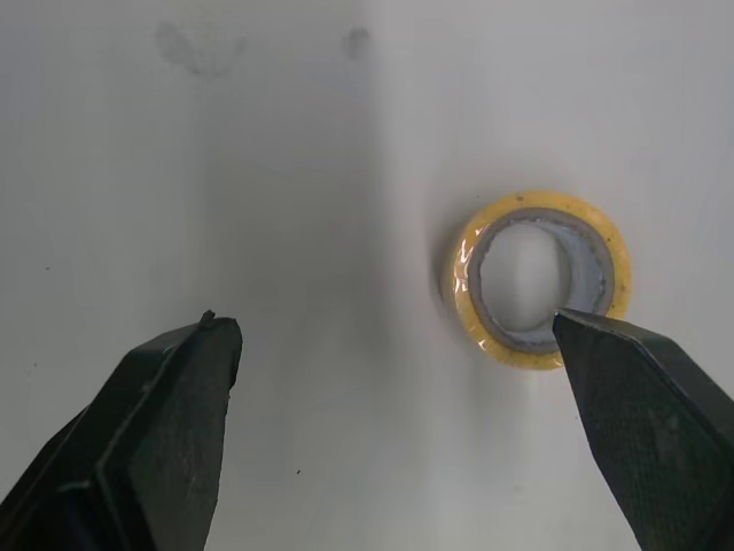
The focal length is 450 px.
> Can you tell how far the surface at 372,23 is from the camera? Round it.
Along the camera's viewing axis, the surface at 372,23 is 5 in out.
> depth of the tape roll at 540,281
Round it.
The tape roll at 540,281 sits 5 in from the camera.
> Where along the depth axis is the surface at 465,454, counting from the camera? Round it.
The distance from the camera to the surface at 465,454 comes out to 5 in.
> Compare the surface at 187,475 with the surface at 360,74: which one is closer to the camera?
Out of the surface at 187,475 and the surface at 360,74, closest to the camera is the surface at 187,475.
> How much distance separates the camera from the surface at 467,514? Round it.
The surface at 467,514 has a depth from the camera of 5 in.
